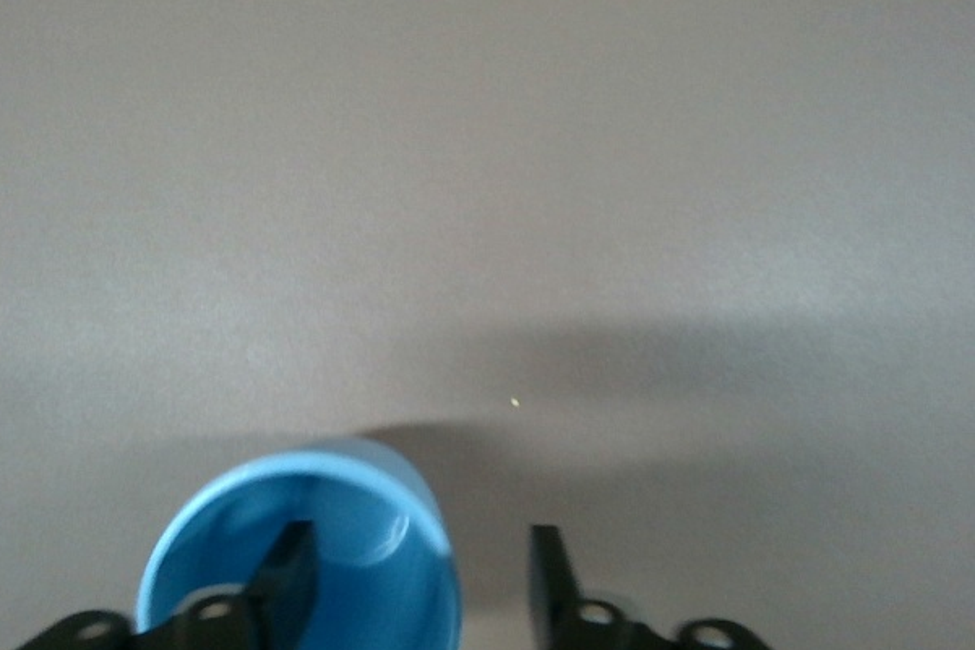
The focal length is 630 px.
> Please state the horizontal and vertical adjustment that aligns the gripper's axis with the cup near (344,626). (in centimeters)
Shift 3.0 centimeters left and 4.0 centimeters down.
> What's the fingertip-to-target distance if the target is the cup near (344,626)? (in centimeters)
About 6.9 centimeters straight-line.
